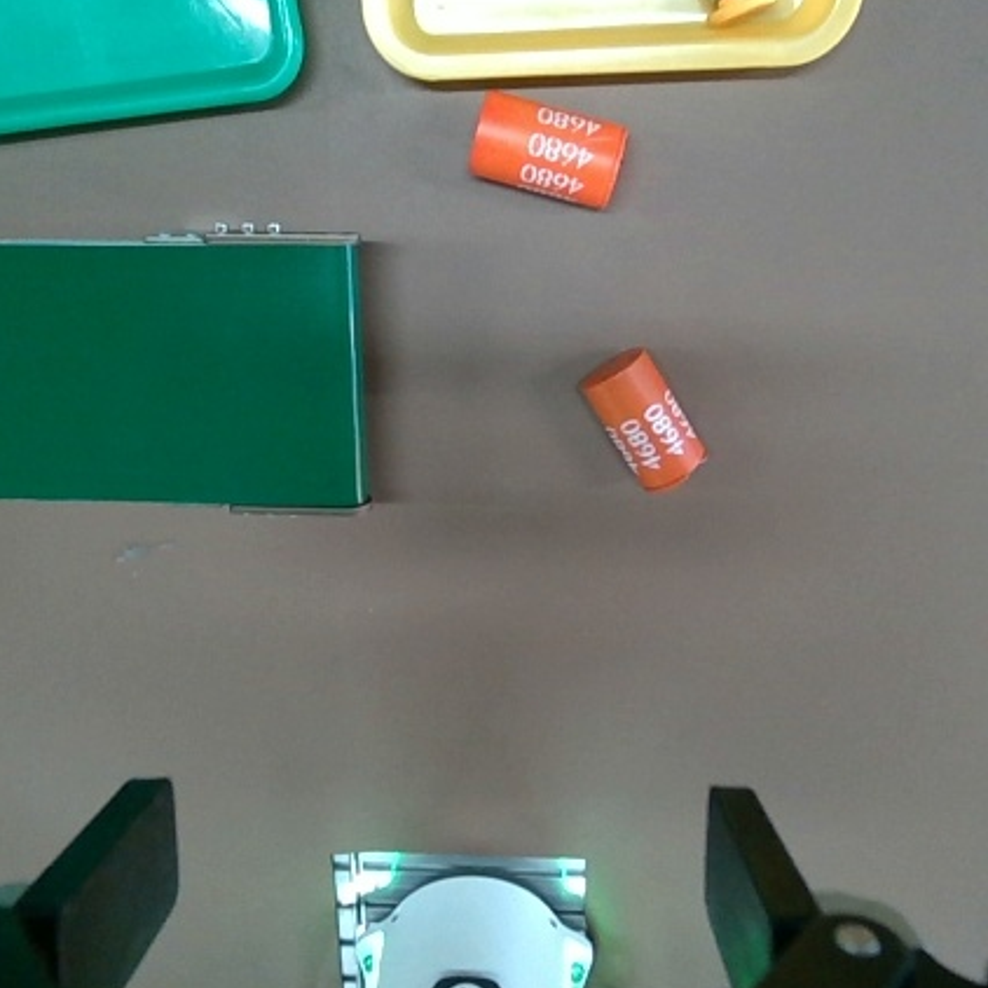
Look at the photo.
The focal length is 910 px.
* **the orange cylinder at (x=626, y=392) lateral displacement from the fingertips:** 3.3 inches to the right
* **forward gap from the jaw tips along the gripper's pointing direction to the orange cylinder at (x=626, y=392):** 15.0 inches
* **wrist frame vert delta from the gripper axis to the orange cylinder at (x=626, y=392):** 2.7 inches up
